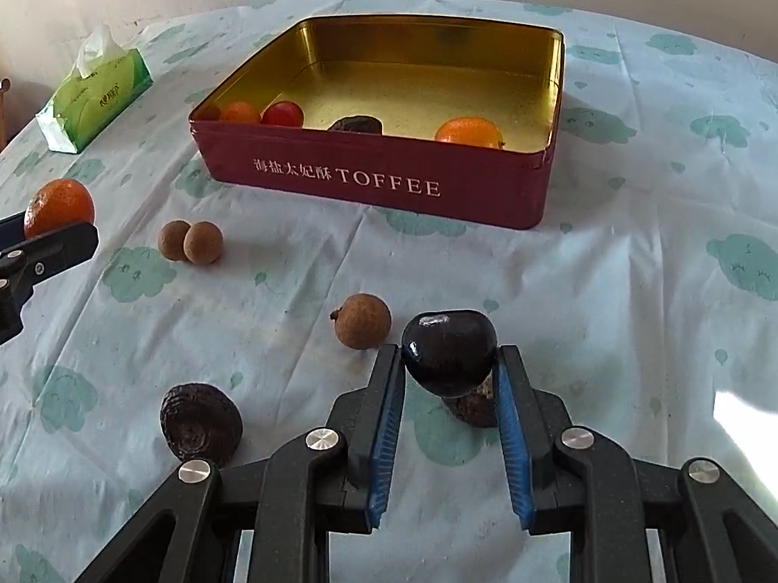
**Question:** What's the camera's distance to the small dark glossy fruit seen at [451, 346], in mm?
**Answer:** Roughly 112 mm from the viewpoint.

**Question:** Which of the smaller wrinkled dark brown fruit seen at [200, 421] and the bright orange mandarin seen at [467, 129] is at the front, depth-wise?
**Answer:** That's the smaller wrinkled dark brown fruit.

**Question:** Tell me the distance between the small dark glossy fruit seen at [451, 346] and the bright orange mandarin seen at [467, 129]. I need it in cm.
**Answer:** approx 16 cm

